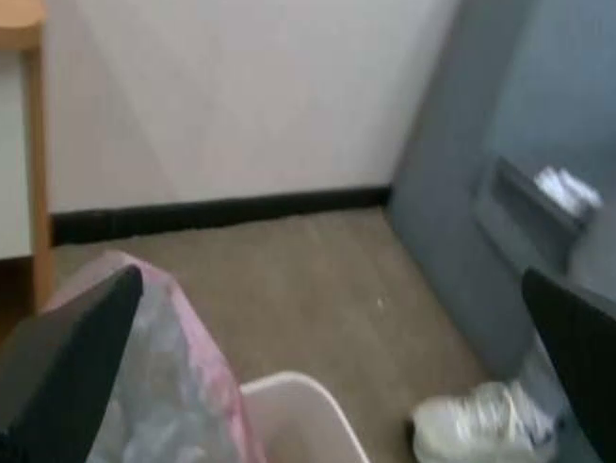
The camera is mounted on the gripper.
Do you think point x=283, y=154 or point x=292, y=459 is closer to the camera?
Point x=292, y=459
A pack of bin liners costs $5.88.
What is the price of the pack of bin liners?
The pack of bin liners costs $5.88.
Depth to point x=238, y=426, please. Measure in centimeters. A rough figure will do.
33 centimeters
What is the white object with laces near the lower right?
A shoe
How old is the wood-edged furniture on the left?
Can't tell from the photo
The bag @ x=154, y=456 nearer to the lens than point x=348, y=4? Answer yes or no.
Yes
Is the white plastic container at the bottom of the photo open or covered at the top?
Open at the top
